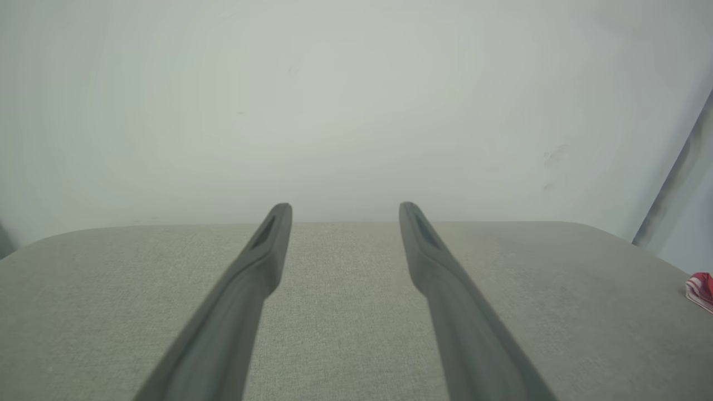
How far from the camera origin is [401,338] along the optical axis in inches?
10.59

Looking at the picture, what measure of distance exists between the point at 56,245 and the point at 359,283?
437mm

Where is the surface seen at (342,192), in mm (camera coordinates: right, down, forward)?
(-34, 5, 685)

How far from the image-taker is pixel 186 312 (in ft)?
0.898

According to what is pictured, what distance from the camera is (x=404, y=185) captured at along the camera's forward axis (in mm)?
712

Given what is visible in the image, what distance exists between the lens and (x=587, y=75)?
0.702 meters

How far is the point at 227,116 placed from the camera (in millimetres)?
570

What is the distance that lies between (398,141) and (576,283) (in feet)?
1.429

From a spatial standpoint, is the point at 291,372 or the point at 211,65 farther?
the point at 211,65

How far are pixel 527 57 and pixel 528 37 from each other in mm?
44

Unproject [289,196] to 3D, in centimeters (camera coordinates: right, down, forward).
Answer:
(-16.2, 1.3, 65.9)

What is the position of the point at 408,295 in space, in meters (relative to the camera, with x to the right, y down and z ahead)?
(0.061, 0.125, 0.325)

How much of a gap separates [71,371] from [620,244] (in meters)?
0.826

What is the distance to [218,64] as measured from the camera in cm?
53.1

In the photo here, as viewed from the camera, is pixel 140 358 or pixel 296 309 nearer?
pixel 140 358

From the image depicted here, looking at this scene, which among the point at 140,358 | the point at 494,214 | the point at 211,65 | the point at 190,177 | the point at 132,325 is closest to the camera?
the point at 140,358

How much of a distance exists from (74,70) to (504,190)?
1031 mm

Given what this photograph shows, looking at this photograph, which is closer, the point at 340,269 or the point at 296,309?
the point at 296,309

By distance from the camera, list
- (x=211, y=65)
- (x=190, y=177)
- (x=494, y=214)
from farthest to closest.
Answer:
(x=494, y=214) > (x=190, y=177) > (x=211, y=65)

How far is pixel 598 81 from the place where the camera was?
0.715m

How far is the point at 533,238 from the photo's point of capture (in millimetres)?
507

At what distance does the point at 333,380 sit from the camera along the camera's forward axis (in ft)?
0.741
